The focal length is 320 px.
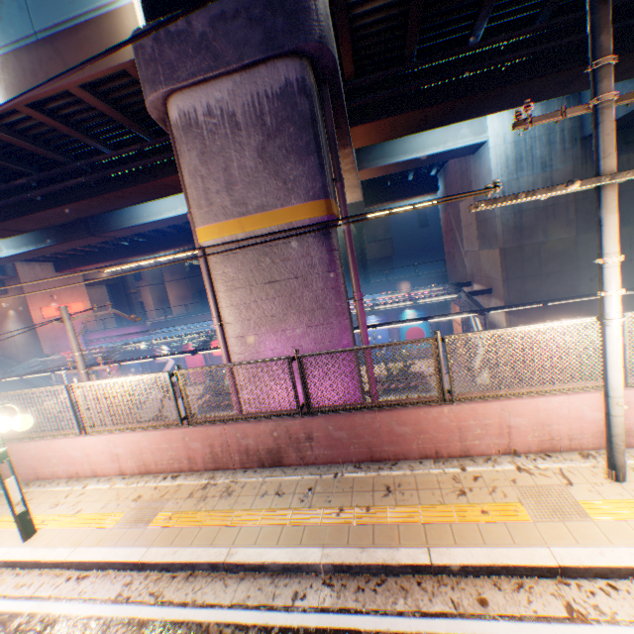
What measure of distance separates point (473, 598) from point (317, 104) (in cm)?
848

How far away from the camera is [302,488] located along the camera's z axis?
219 inches

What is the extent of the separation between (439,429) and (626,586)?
8.59 ft

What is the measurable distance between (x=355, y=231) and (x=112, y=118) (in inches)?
1066

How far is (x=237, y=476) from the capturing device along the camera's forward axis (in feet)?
20.4

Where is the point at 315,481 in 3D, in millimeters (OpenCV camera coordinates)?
(-27, 2955, 5680)

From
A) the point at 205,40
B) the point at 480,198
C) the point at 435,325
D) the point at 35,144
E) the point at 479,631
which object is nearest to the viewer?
the point at 479,631

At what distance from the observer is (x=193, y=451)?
6.54 meters

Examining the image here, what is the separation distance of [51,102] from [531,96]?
48.0ft

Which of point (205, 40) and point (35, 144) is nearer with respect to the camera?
point (205, 40)

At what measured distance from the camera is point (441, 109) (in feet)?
32.7

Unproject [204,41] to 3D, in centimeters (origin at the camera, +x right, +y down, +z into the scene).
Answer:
(-228, -560, 644)

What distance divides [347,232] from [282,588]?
21.8 feet

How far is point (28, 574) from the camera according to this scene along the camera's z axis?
506cm

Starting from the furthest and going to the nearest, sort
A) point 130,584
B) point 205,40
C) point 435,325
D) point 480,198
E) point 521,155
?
1. point 435,325
2. point 480,198
3. point 521,155
4. point 205,40
5. point 130,584

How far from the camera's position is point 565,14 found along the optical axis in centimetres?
870

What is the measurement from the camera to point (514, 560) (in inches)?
146

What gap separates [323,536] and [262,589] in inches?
39.0

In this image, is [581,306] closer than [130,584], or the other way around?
[130,584]

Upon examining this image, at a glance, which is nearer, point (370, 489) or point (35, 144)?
point (370, 489)

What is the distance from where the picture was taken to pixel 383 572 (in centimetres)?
398

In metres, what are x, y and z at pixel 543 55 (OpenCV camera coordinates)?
(6.40, -7.38, 8.96)

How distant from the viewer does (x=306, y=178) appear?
21.9 feet
